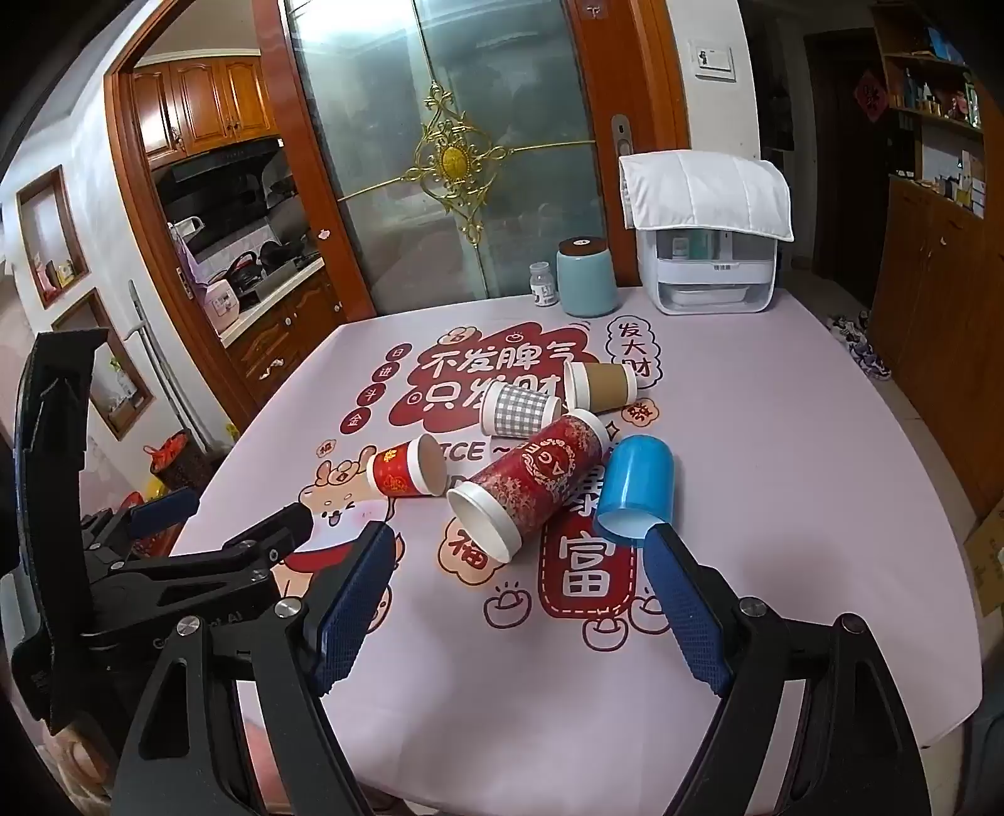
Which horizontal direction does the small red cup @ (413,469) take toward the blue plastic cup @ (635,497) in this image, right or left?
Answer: right
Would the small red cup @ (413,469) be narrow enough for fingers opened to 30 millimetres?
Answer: no
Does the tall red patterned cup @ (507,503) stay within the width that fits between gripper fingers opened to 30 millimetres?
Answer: no
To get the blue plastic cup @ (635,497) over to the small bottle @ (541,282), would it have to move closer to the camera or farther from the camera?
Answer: farther
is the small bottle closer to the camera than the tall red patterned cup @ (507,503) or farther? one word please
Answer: farther
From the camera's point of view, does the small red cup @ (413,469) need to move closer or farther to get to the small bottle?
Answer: farther
